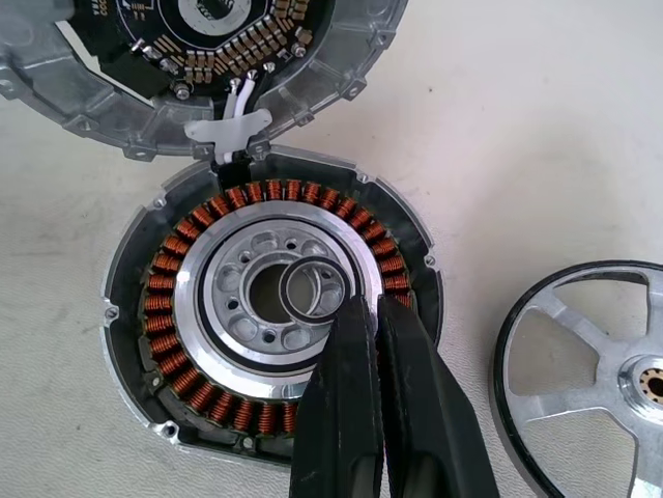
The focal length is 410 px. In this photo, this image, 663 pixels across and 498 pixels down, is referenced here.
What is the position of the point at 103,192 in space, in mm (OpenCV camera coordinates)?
(-83, -20, 147)

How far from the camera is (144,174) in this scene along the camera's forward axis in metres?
0.152

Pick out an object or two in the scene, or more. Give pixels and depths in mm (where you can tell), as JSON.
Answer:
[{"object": "motor housing", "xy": [176, 311], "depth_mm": 109}, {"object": "spoked rotor", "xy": [596, 384], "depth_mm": 111}, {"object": "tiny loose metal ring", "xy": [300, 272]}]

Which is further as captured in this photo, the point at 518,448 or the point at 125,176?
the point at 125,176

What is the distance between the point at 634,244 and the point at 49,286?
0.212 m

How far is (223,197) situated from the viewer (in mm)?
126

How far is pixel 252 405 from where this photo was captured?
4.02 inches

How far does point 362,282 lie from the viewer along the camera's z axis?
0.116 m

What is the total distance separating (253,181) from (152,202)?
3.2cm

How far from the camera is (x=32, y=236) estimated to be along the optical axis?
0.138 m

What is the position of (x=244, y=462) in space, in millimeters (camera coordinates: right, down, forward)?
(-20, 49, 92)

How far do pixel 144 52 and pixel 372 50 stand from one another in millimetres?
57

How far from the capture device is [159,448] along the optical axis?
0.114 metres

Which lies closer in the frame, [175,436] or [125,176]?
[175,436]

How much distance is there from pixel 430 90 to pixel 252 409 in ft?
0.507

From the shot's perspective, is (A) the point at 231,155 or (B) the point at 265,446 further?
(A) the point at 231,155

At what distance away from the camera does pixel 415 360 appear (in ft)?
0.227

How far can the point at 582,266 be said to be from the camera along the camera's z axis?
129 mm
